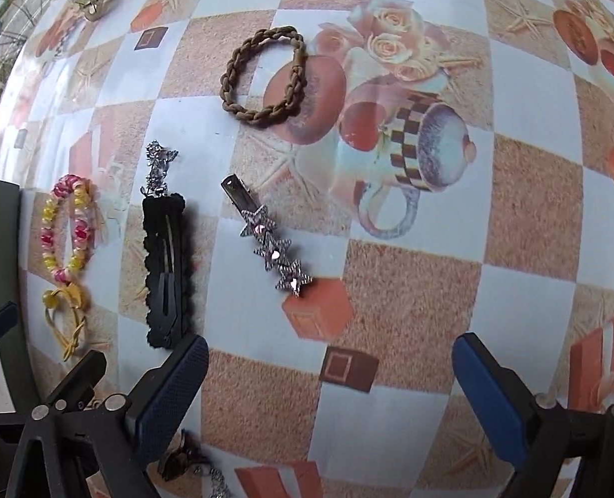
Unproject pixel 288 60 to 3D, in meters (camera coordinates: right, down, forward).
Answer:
(-0.012, -0.103, 0.145)

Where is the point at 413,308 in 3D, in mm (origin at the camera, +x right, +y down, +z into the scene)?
(48, 27, 133)

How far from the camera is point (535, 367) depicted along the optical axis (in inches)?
4.71

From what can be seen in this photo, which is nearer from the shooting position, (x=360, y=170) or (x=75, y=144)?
(x=360, y=170)

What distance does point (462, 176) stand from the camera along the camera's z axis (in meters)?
0.129

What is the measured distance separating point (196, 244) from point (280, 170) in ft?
0.185

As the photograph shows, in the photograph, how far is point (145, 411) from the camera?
6.4cm

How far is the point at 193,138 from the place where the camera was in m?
0.153

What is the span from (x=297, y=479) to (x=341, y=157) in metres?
0.178

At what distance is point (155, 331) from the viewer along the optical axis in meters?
0.147

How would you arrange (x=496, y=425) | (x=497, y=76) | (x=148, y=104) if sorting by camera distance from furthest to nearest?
(x=148, y=104), (x=497, y=76), (x=496, y=425)

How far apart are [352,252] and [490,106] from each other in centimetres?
10.7

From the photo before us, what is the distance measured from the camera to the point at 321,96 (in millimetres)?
141

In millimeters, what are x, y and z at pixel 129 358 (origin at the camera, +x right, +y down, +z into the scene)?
(-112, 67, 160)

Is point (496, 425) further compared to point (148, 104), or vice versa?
point (148, 104)

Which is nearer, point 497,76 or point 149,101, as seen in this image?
point 497,76

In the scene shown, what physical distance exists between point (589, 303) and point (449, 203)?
10.4 cm

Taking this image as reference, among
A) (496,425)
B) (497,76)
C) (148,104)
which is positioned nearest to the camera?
(496,425)

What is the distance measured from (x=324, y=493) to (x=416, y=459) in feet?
0.190

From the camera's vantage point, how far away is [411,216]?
133 mm

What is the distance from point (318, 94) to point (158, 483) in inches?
10.93

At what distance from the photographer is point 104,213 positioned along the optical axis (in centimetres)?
16.4

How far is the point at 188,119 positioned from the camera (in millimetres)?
154
